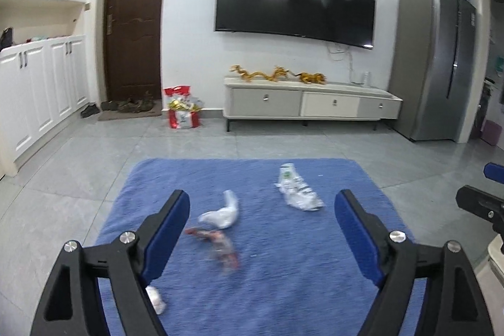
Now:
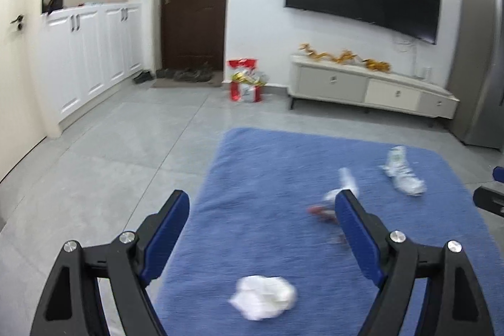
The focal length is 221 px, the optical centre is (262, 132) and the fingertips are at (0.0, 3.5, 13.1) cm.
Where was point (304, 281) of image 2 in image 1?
[178, 292]
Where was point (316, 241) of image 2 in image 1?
[192, 258]
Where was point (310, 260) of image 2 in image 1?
[185, 275]
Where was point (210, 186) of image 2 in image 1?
[112, 212]
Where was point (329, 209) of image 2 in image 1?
[203, 229]
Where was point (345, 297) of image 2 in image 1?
[215, 309]
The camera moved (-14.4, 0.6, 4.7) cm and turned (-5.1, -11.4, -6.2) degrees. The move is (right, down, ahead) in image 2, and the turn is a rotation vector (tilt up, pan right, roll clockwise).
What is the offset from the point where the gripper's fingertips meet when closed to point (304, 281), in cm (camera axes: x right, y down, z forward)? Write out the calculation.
Same point in image 1: (178, 292)
Lens distortion: too large to triangulate
Estimated depth: about 22.7 cm
Right of the camera: about 5.2 cm
Down from the camera: about 18.7 cm
Offset = (right, down, depth) - fingertips = (5.2, 18.7, 22.7) - (0.0, 3.5, 13.1) = (5.2, 15.2, 9.6) cm
Is that point where the fingertips would close? no
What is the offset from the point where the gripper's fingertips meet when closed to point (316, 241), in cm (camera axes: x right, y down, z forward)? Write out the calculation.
Same point in image 1: (192, 258)
Lens distortion: too large to triangulate
Estimated depth: about 28.3 cm
Right of the camera: about 7.8 cm
Down from the camera: about 15.6 cm
Offset = (right, down, depth) - fingertips = (7.8, 15.6, 28.3) - (0.0, 3.5, 13.1) = (7.8, 12.1, 15.2) cm
Is that point where the fingertips would close? no
